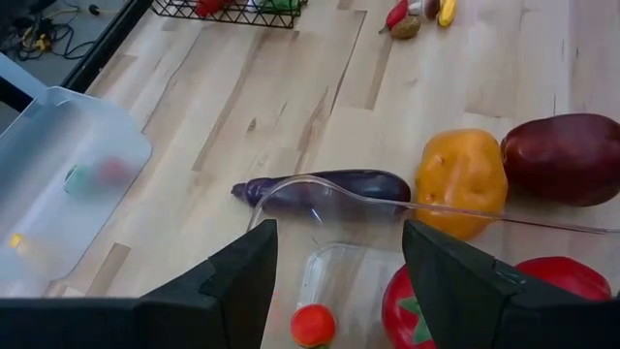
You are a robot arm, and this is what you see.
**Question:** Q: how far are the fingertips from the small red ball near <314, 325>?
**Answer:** 14.3 centimetres

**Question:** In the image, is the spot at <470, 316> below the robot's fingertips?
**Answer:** yes

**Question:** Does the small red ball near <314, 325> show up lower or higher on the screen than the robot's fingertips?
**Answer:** lower

